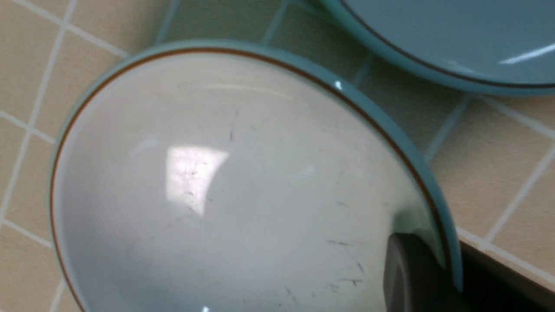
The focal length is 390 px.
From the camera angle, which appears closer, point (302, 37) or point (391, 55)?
point (391, 55)

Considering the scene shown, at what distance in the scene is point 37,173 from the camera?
17.7 cm

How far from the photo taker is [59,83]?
6.52 inches

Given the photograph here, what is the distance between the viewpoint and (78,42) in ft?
0.53

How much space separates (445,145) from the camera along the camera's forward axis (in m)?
0.15

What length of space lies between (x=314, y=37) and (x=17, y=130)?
0.443 feet

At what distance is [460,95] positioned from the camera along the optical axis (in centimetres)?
14.5

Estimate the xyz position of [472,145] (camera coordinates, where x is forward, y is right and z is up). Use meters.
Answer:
(0.148, 0.073, 0.006)

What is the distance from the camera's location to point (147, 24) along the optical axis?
155mm

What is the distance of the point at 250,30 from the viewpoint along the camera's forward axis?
15.0 cm

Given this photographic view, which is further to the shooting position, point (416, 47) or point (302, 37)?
point (302, 37)

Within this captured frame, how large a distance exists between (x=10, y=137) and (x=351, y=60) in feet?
0.50

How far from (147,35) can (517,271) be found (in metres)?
0.17

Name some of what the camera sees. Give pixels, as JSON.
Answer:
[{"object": "bowl", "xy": [243, 181]}]

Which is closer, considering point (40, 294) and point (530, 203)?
point (530, 203)

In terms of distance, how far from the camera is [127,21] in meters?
0.16

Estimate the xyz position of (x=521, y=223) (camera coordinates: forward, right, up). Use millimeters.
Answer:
(152, 94, -24)
